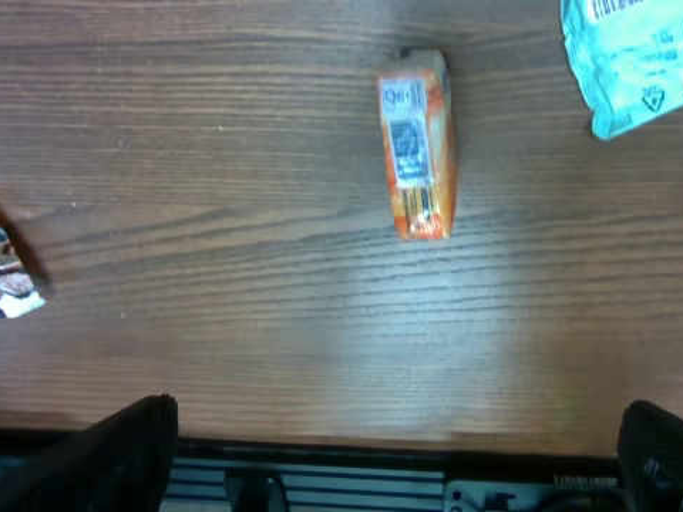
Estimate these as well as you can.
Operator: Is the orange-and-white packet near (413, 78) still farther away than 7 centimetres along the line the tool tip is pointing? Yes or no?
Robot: yes
